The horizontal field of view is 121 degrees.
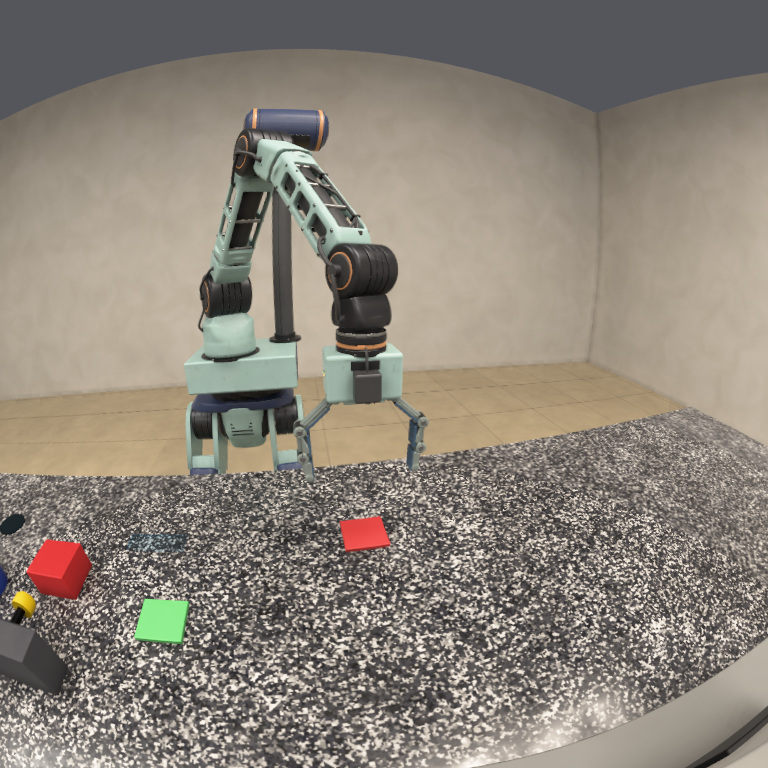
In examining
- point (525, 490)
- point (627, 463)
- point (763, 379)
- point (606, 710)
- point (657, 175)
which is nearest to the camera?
point (606, 710)

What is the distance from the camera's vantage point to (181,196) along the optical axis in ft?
9.34

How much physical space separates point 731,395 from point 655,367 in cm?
107.5

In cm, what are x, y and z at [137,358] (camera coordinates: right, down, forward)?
(-261.6, -27.1, 324.3)

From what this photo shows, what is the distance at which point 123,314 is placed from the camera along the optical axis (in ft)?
10.04

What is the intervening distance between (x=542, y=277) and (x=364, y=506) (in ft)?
13.77

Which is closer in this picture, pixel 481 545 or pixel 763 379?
pixel 481 545

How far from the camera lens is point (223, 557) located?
0.48 meters

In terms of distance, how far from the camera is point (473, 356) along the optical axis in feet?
13.57

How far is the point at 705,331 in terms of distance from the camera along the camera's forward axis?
266.8 centimetres

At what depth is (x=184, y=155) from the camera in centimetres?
270.6

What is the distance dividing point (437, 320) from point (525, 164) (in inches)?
86.35

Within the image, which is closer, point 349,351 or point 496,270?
point 349,351

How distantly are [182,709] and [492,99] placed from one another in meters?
4.86

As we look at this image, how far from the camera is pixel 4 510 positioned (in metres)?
0.44

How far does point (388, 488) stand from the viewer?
0.68 meters

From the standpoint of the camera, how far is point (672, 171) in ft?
8.59

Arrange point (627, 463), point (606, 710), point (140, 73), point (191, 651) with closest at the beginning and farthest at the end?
point (606, 710) → point (191, 651) → point (627, 463) → point (140, 73)

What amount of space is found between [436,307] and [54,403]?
175.59 inches

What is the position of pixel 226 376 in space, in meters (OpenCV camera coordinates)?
(-0.364, -0.017, 0.787)

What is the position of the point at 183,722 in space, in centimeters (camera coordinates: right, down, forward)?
(-21.3, 35.9, 22.2)

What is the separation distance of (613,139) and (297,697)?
18.187ft

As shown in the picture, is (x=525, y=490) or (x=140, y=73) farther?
(x=140, y=73)
